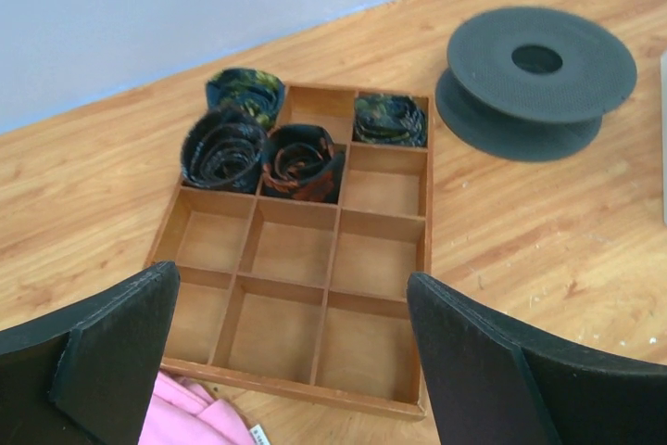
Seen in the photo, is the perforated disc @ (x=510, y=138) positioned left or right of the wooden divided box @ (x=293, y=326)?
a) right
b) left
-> a)
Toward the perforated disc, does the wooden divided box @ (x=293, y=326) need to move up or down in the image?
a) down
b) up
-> b)
